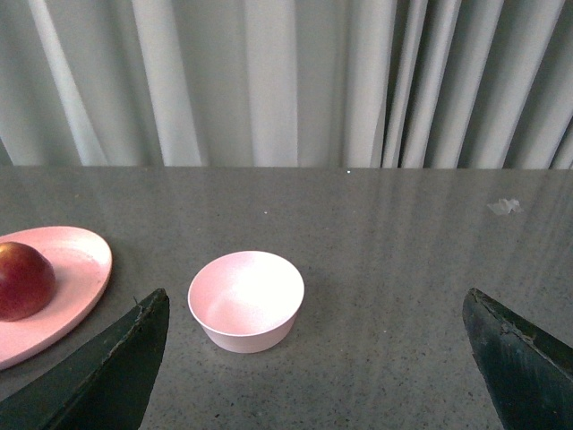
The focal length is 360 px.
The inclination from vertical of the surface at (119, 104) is 3 deg.
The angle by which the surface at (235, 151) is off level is 88 deg.
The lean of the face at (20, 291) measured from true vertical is 12 deg.
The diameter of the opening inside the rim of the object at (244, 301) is 10.9 centimeters.
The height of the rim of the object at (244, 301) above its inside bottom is 4.3 centimeters.
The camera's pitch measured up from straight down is 58 deg.
